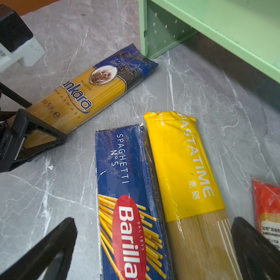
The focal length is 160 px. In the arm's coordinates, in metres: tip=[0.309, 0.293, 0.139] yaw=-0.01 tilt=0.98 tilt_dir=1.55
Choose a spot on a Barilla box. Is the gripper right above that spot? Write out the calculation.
Barilla box: at (126, 169)
Where the gripper would land: (151, 227)
Error right in the image ≈ -0.033 m
Error up in the image ≈ 0.061 m
Image right, in the arm's axes = (cos(yaw), sin(yaw)) = (cos(-0.01), sin(-0.01)) = (1.000, -0.010)
Image up, in the arm's axes = (-sin(yaw), cos(yaw)) = (0.010, 1.000)
Move = error right × image right + error up × image up = -0.033 × (1.000, -0.010) + 0.061 × (0.010, 1.000) = (-0.032, 0.061) m
Target = tip + move = (0.309, 0.293) + (-0.032, 0.061) = (0.277, 0.354) m
Length of the move = √((-0.032)² + 0.061²) = 0.069 m
Lined up (within 0.02 m)? 0.069 ≥ 0.02, so no
